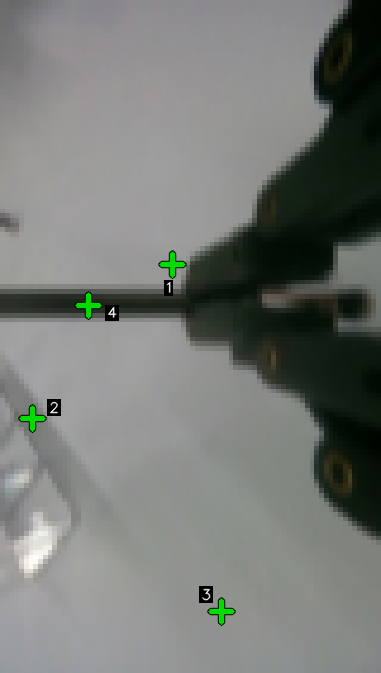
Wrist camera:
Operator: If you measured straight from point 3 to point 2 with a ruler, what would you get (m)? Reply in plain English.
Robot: My estimate is 0.160 m.
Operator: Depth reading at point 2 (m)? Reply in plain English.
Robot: The camera is 0.233 m from point 2.
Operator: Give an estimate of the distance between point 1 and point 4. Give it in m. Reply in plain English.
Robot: roughly 0.120 m
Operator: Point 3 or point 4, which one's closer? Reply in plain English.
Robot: point 4
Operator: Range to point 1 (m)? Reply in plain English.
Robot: It's about 0.199 m away.
